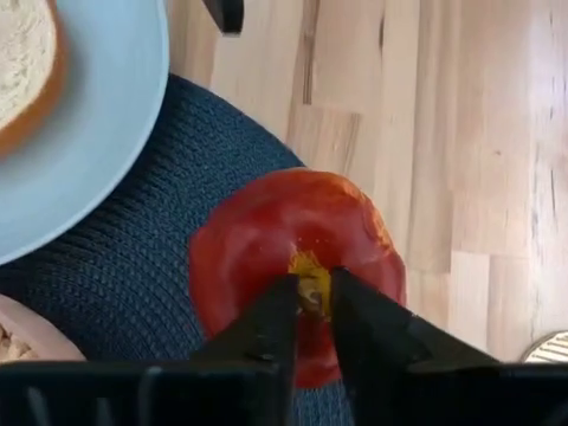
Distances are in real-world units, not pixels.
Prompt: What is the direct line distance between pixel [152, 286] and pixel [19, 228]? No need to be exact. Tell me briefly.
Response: Roughly 6 cm.

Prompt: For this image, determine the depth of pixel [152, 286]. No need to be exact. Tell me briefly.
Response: The depth is 18 cm.

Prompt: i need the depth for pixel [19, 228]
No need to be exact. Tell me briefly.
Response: Looks like 16 cm.

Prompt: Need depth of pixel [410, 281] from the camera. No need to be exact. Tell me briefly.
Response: The camera is 20 cm from pixel [410, 281].

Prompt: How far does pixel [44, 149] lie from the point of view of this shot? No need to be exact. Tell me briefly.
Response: 17 cm.

